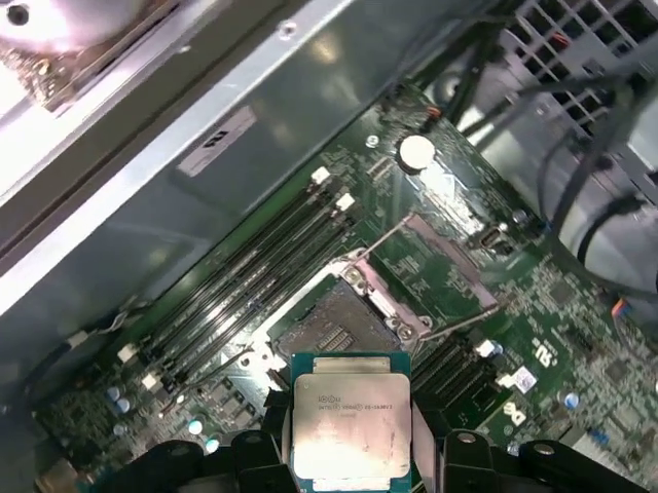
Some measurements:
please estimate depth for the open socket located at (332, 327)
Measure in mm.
242mm

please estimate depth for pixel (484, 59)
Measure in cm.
25.8cm

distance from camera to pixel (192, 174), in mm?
143mm

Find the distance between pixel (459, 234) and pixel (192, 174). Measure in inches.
6.6in

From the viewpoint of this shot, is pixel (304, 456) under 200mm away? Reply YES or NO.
YES

